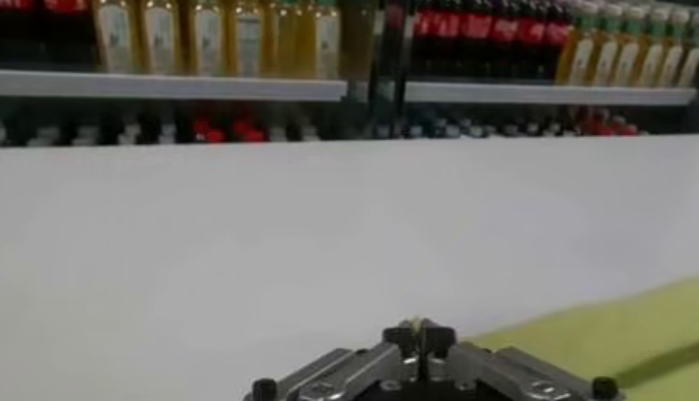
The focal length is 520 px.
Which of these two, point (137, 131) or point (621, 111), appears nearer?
point (137, 131)

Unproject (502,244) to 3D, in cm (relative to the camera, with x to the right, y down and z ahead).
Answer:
(11.2, 3.3, 37.0)

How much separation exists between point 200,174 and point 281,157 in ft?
0.255

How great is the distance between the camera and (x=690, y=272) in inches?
14.07

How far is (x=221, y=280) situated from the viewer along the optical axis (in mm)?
304

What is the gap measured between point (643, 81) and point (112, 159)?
1285mm

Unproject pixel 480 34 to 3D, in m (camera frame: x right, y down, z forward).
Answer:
(0.279, -0.352, 1.080)

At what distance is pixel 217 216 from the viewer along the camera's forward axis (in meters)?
0.369

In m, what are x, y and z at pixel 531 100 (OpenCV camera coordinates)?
(0.424, -0.233, 1.169)

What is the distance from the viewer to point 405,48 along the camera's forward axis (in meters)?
0.930

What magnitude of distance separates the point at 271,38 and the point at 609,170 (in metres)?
0.662

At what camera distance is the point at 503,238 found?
37.9cm

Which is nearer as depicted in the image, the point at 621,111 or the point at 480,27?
the point at 480,27

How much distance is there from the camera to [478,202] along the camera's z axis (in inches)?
16.93

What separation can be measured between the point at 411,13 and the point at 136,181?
25.83 inches

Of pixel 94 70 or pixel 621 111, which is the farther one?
pixel 621 111

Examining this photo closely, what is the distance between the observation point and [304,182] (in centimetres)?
43.1

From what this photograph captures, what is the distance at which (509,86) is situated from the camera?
44.13 inches

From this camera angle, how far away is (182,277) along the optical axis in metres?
0.304

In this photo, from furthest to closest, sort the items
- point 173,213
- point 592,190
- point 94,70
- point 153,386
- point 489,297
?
1. point 94,70
2. point 592,190
3. point 173,213
4. point 489,297
5. point 153,386

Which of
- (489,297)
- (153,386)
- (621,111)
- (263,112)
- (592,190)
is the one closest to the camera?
(153,386)

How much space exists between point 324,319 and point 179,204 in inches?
6.23

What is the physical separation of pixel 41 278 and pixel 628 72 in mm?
1328
